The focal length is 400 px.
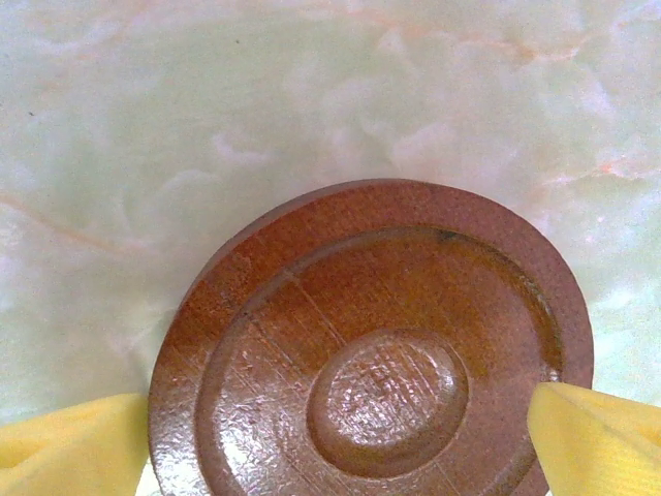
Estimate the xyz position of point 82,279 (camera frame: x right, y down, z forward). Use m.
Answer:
(-0.053, 0.007, 0.085)

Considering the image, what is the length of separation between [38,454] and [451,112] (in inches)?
3.99

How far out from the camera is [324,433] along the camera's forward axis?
0.092 m

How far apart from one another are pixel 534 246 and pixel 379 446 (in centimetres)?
6.0

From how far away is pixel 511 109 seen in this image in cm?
9.5

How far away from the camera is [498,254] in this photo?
8.9 centimetres

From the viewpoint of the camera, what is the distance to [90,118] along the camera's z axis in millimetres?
78

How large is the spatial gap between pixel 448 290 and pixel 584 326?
0.126ft

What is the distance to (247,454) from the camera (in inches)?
3.45

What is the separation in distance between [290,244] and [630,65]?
0.095 meters

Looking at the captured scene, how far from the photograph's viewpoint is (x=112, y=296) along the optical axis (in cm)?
8.7

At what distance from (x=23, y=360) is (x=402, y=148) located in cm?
9.5

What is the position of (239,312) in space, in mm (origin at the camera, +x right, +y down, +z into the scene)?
(-19, 13, 81)

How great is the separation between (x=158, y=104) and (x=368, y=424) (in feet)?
0.276

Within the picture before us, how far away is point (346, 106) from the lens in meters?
0.087

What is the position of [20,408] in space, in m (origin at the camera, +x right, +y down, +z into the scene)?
(-0.069, 0.035, 0.088)

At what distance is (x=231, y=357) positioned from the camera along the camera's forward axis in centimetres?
8.4

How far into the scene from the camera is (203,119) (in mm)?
82
